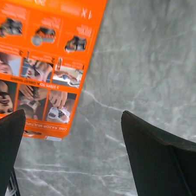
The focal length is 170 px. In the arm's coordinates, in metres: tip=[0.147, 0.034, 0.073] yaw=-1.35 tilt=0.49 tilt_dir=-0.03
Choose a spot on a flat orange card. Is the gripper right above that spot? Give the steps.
Flat orange card: at (44, 54)
Where the gripper would land: (68, 94)
Offset right in the picture ≈ -0.022 m
Offset up in the picture ≈ 0.045 m
Picture right, in the arm's axes = (cos(yaw), sin(yaw)) = (cos(-1.35), sin(-1.35)) = (0.219, -0.976)
Picture up, in the arm's axes = (-sin(yaw), cos(yaw)) = (0.976, 0.219)
Move = offset right × picture right + offset up × picture up = -0.022 × (0.219, -0.976) + 0.045 × (0.976, 0.219) = (0.039, 0.031) m
New position = tip + move = (0.147, 0.034) + (0.039, 0.031) = (0.186, 0.065) m
Length of the move = √(0.039² + 0.031²) = 0.050 m
Lined up (within 0.02 m)? 0.050 ≥ 0.02, so no
